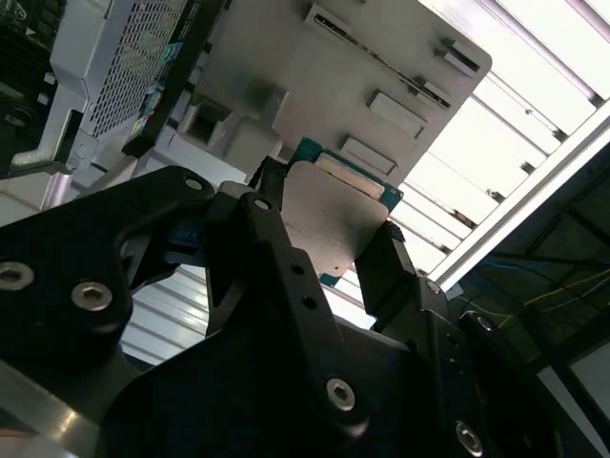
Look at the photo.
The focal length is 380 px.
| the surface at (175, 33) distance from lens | 283 mm. |
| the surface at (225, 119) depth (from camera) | 330 mm. |
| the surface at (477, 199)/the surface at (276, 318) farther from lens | The surface at (477, 199). |
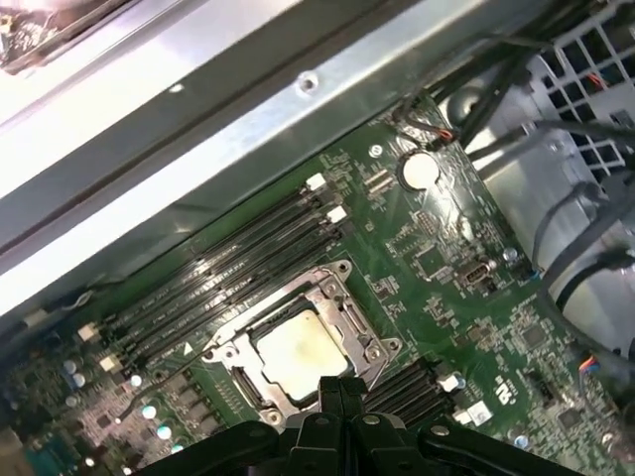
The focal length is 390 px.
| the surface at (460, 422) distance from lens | 242 mm. |
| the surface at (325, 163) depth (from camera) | 229 mm. |
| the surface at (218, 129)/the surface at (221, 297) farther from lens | The surface at (221, 297). |
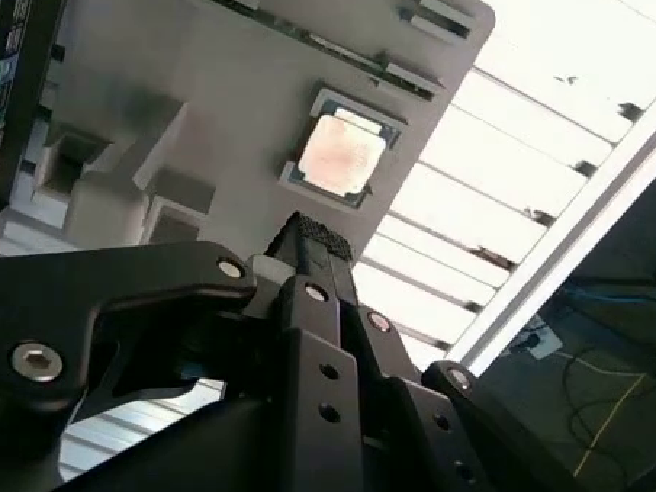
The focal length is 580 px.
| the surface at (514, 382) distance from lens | 1549 mm. |
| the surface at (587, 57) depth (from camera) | 350 mm. |
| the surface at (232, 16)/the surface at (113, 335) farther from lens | The surface at (232, 16). |
